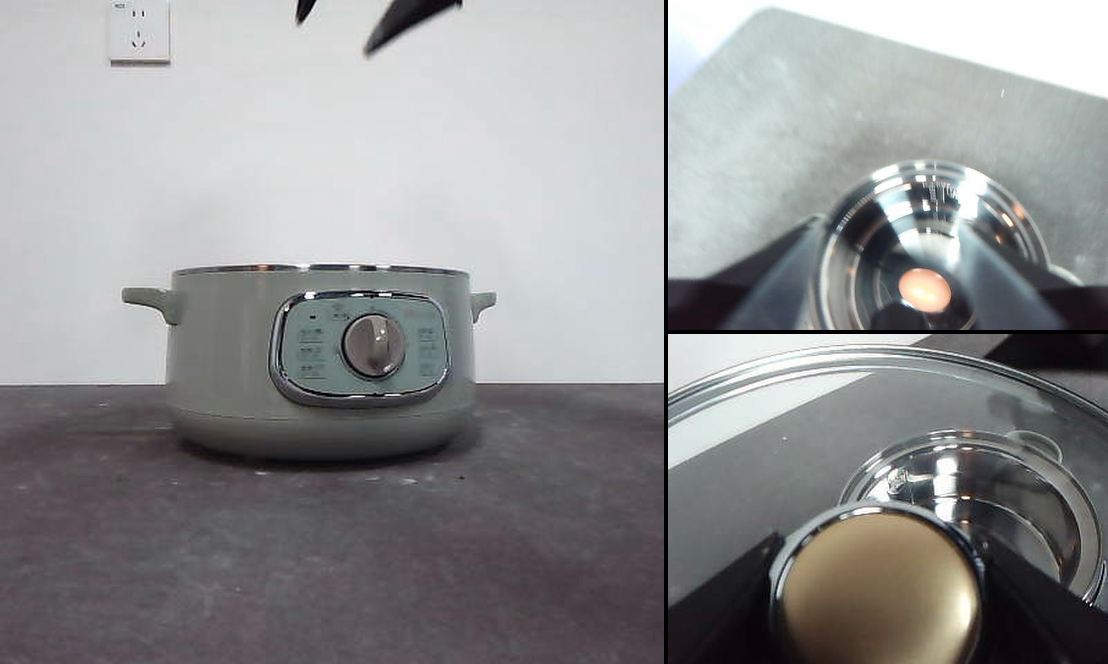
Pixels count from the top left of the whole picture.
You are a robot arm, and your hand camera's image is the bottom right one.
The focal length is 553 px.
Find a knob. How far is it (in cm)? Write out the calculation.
Location: (881, 608)
Endpoints: (768, 615), (987, 615)
Size in pixels = 987 - 768 = 219 px
True size: about 3.8 cm
Depth = focal length * true size / size in pixels = 553 * 3.8 / 219 = 9.6 cm
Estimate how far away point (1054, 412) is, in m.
0.193
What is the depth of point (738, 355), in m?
0.752
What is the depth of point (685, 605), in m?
0.094
